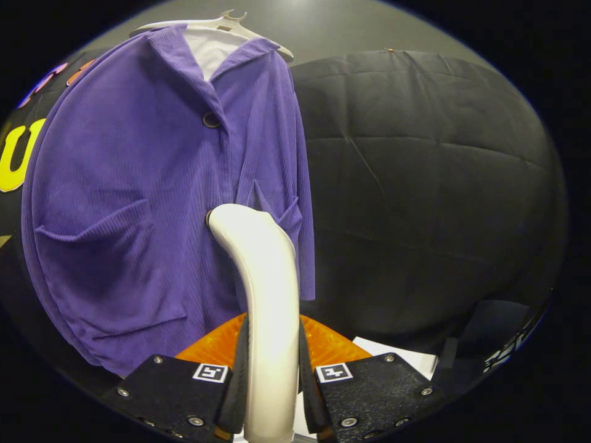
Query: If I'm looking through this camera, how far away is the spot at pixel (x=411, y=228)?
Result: Roughly 549 millimetres.
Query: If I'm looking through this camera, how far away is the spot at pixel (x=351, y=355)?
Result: Roughly 75 millimetres.
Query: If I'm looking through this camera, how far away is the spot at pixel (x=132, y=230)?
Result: Roughly 137 millimetres.
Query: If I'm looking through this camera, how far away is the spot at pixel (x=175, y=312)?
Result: Roughly 165 millimetres.
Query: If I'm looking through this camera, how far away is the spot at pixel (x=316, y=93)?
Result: Roughly 676 millimetres.
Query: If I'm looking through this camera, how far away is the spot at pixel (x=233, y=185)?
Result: Roughly 202 millimetres.
